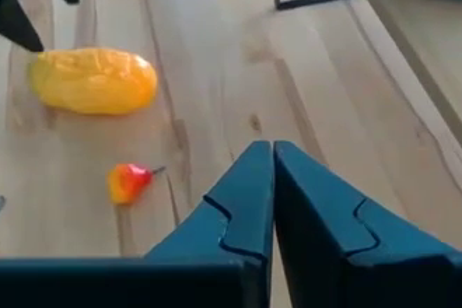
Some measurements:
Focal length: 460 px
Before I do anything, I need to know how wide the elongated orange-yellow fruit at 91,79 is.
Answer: Roughly 2.2 inches.
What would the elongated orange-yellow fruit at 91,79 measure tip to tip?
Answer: Roughly 4.2 inches.
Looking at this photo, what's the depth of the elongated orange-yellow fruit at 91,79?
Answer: Roughly 14.6 inches.
